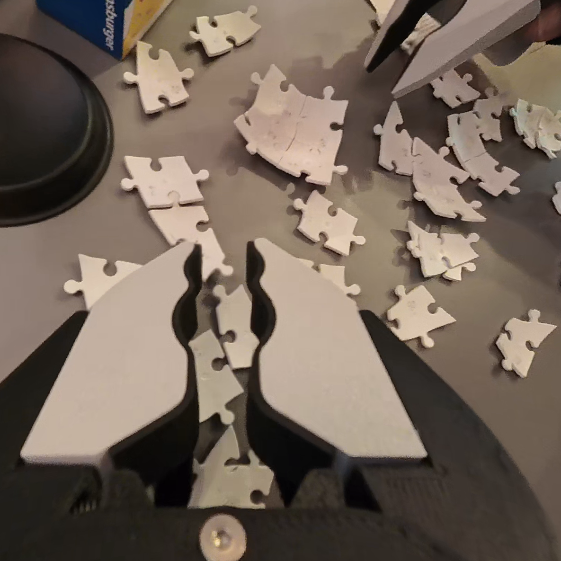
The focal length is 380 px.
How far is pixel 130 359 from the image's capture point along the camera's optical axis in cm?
7.6

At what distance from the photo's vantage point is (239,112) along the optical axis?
0.655 feet

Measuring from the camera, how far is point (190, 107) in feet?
0.618

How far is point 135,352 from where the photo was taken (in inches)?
3.07

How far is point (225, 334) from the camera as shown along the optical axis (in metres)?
0.168

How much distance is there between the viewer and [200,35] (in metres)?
0.196

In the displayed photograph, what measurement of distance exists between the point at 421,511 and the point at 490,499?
1.1 centimetres

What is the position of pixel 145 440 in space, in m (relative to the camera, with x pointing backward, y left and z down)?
(-0.063, 0.024, 0.028)

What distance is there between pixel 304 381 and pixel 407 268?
157 millimetres

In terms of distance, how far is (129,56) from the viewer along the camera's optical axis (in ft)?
0.592

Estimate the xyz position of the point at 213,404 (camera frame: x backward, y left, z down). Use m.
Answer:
(-0.157, 0.030, 0.051)

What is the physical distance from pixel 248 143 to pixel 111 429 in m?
0.154

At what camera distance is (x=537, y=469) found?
22.1 cm

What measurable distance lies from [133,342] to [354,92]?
0.214m

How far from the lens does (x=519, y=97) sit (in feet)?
0.979

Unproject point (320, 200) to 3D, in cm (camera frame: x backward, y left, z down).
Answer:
(-20.4, -1.8, -4.2)
